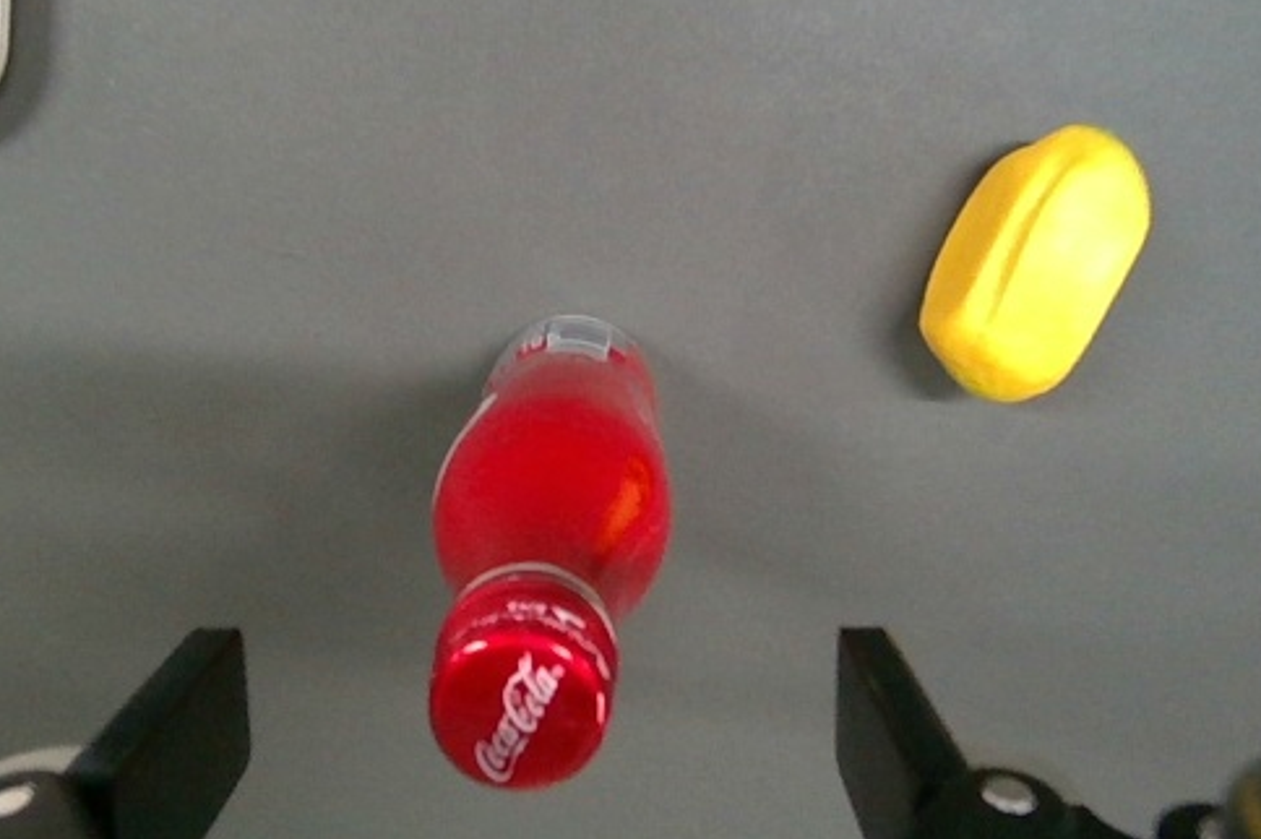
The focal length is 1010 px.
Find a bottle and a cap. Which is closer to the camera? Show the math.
Bottle: at (556, 504), depth ≈ 18.3 cm
Cap: at (524, 647), depth ≈ 14.2 cm
Depths: 14.2 < 18.3
Closer: cap
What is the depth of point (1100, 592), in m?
0.336
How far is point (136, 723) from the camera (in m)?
0.114
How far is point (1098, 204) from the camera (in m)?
0.272
